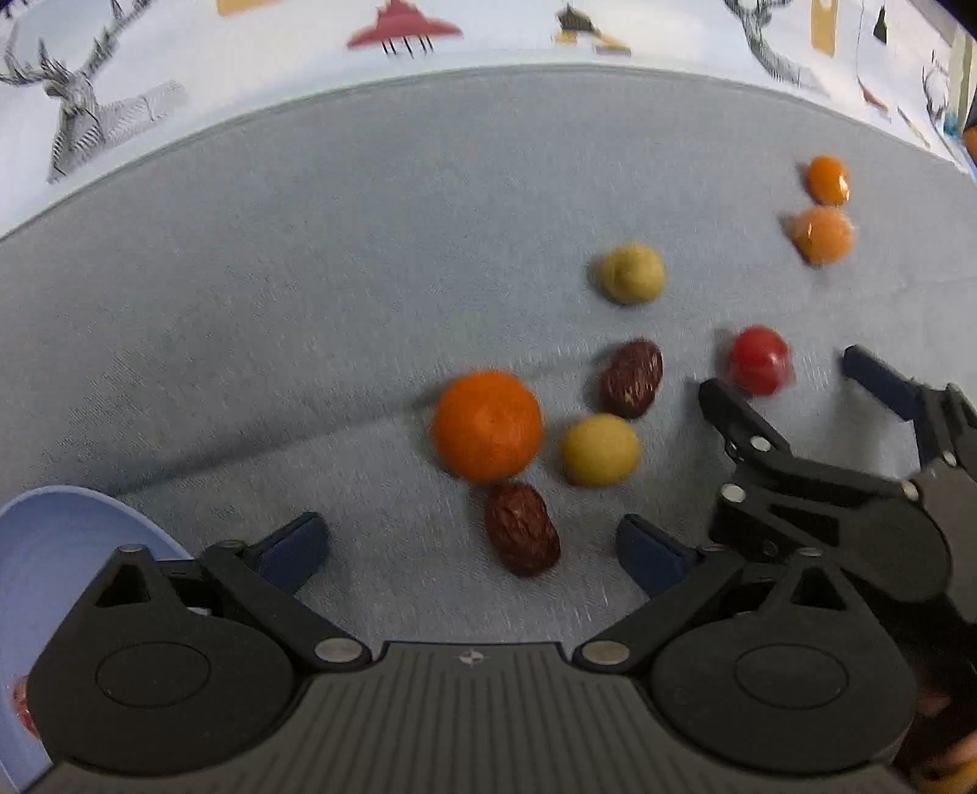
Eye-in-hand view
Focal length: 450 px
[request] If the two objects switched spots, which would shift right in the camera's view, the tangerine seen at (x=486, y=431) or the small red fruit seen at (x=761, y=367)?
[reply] The tangerine.
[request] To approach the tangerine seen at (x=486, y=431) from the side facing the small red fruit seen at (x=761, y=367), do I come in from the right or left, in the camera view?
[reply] Right.
